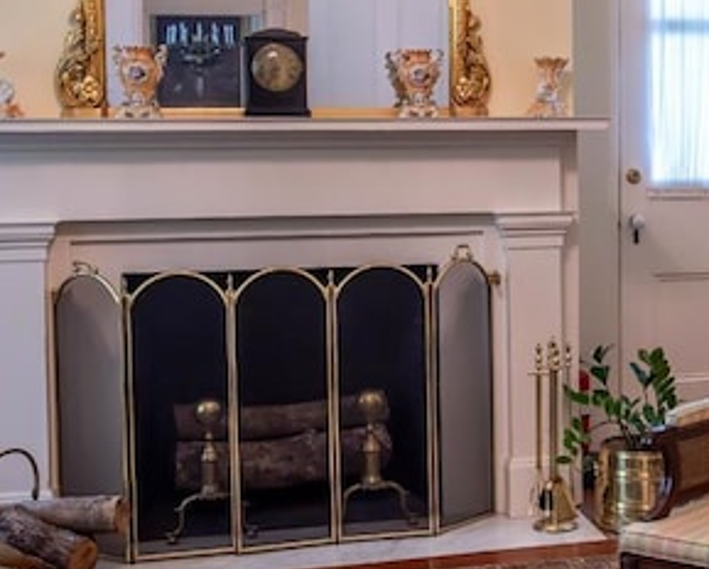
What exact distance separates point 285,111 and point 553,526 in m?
1.63

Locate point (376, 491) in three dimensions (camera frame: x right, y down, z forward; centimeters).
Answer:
(8, 71, 432)

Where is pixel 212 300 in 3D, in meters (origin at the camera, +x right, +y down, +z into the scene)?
(-0.46, 0.05, 4.18)

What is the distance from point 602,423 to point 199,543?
5.11 ft

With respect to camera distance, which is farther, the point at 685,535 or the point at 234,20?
the point at 234,20

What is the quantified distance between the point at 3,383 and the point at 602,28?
2589 millimetres

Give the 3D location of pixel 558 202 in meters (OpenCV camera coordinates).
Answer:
(0.70, -0.28, 4.21)

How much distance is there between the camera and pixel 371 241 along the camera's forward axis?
4232 millimetres

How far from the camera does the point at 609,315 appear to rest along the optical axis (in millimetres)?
4920

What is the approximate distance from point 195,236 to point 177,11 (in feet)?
2.40

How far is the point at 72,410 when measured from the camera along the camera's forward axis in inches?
165

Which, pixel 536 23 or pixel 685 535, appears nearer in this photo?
pixel 685 535

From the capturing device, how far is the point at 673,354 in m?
5.00

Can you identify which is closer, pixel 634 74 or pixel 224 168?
pixel 224 168

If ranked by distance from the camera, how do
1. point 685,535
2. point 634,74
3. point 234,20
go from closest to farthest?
point 685,535, point 234,20, point 634,74

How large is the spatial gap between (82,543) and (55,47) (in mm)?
1534

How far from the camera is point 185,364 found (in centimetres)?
421

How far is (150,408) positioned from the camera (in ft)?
13.8

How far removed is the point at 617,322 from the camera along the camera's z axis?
4926 mm

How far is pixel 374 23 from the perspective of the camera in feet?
13.5

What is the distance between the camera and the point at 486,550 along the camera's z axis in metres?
4.00

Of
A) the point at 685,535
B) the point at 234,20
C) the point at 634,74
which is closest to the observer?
the point at 685,535

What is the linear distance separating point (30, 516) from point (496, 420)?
152 cm
